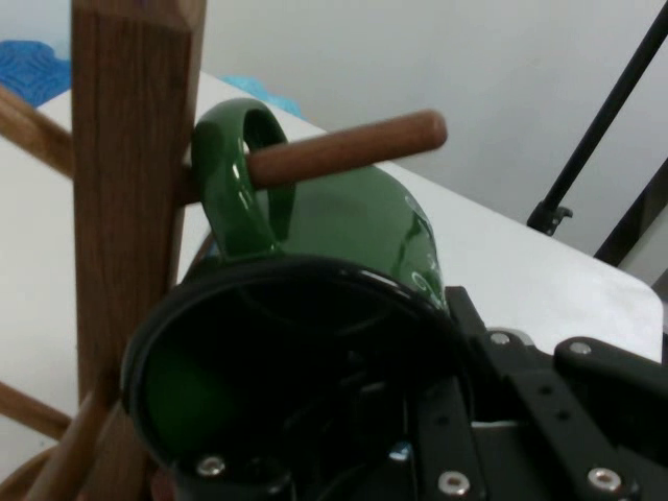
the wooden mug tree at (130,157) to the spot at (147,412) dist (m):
0.063
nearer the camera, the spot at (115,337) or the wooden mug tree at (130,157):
wooden mug tree at (130,157)
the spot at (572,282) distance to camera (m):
0.590
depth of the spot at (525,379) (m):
0.123
